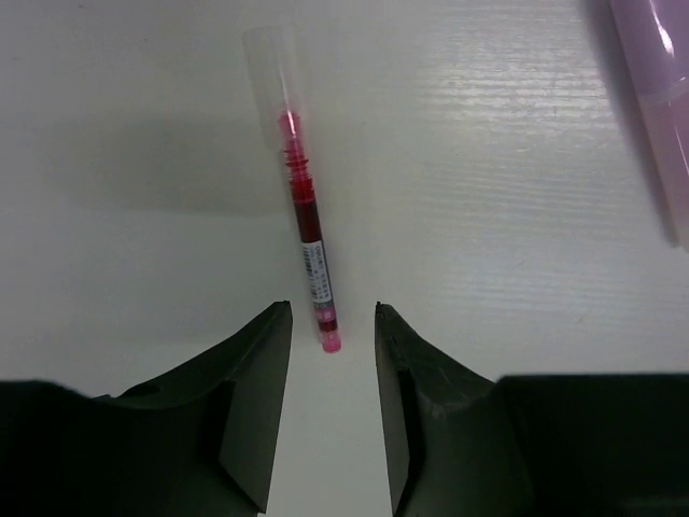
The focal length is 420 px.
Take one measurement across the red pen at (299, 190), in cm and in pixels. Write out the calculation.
Real size: about 14.4 cm
Edge pixels: (264, 27), (335, 351)
Size in the image = sqrt((335 - 264)^2 + (351 - 27)^2) = 332 px
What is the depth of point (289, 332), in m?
0.158
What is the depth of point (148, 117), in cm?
16.9
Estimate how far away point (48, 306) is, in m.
0.208
